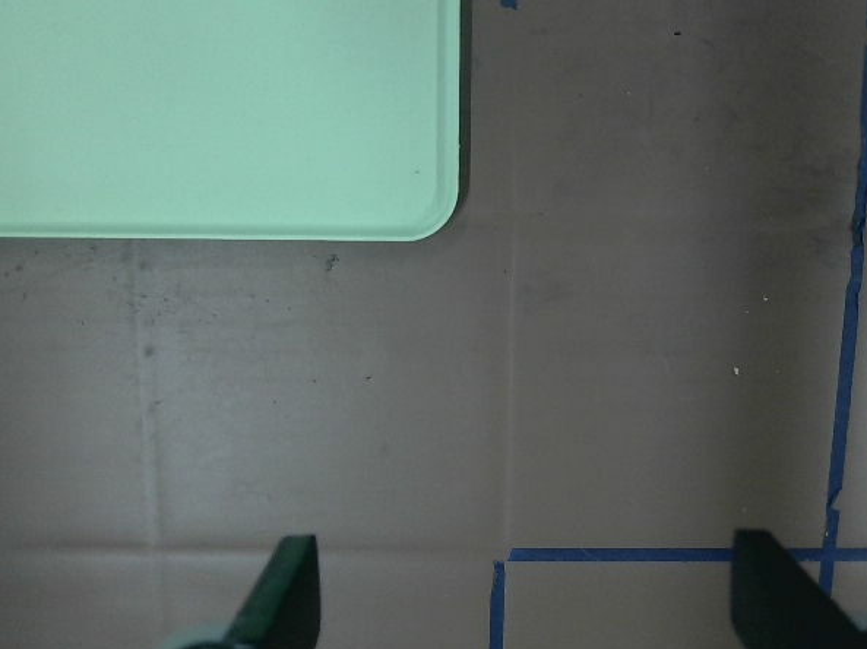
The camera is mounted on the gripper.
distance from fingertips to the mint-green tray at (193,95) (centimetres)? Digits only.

38.2

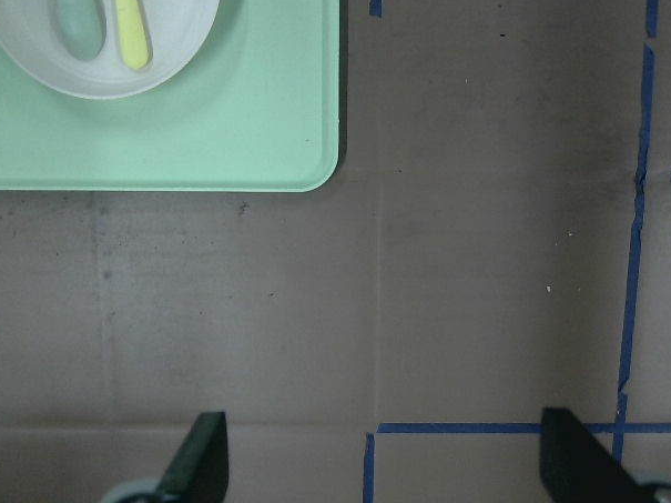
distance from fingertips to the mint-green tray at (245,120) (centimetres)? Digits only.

34.0

